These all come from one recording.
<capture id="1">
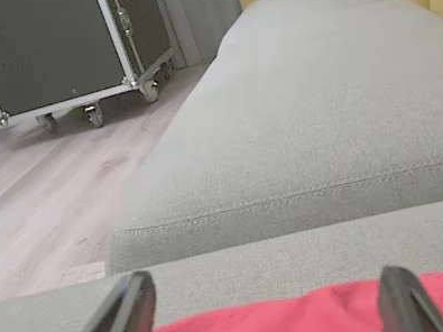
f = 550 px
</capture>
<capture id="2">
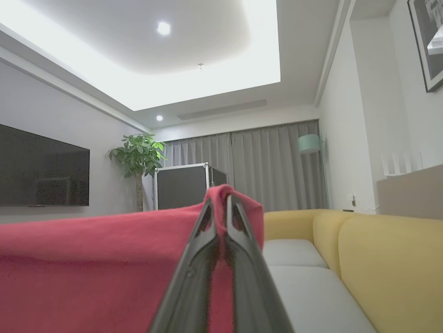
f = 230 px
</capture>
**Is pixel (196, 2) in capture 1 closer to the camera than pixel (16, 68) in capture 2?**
no

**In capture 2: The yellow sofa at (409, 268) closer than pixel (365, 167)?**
yes

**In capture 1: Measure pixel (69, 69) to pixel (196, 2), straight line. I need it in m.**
1.22

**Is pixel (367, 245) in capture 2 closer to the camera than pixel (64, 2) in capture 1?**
yes

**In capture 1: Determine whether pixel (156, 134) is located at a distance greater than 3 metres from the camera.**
no

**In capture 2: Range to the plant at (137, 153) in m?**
3.30

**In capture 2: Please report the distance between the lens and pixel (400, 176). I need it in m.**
1.22

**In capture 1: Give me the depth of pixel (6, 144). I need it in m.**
3.08

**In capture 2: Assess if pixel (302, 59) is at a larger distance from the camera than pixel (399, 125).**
yes

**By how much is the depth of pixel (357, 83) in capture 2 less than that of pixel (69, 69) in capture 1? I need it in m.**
0.90

